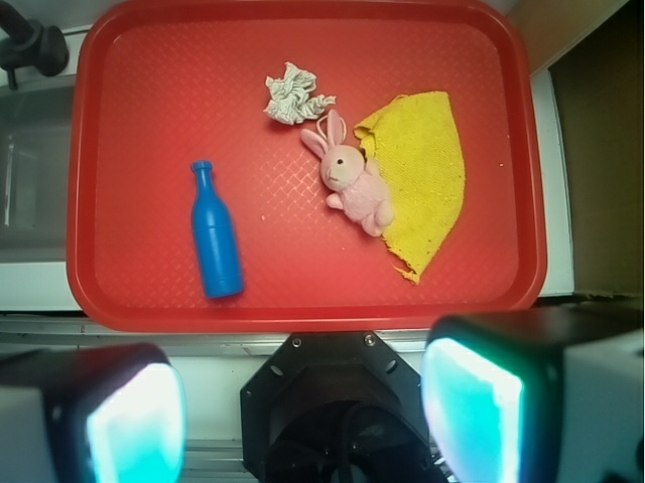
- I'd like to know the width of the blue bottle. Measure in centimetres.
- Around 3.1 cm
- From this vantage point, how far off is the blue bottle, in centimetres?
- Around 25.8 cm
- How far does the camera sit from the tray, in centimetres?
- Around 28.8 cm
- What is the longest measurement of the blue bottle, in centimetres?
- Around 10.9 cm
